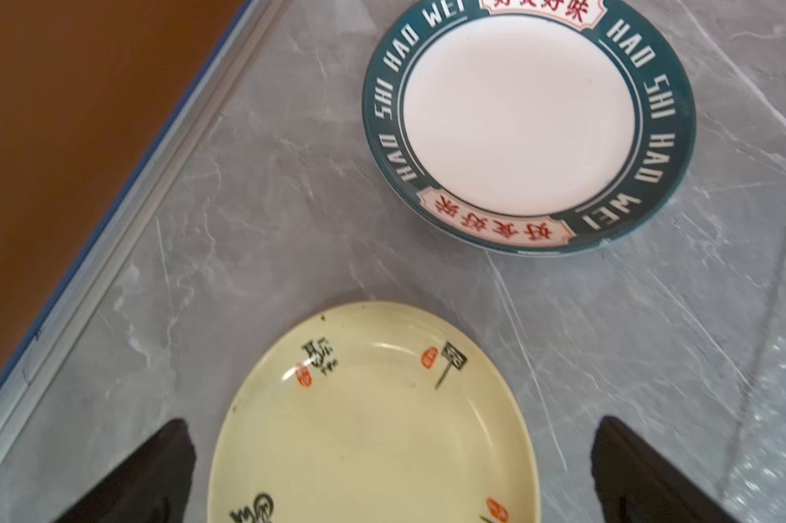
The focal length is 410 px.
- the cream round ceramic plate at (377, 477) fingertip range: 12.7cm
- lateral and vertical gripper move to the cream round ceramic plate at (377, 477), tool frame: 0.8cm to the left / 11.1cm down
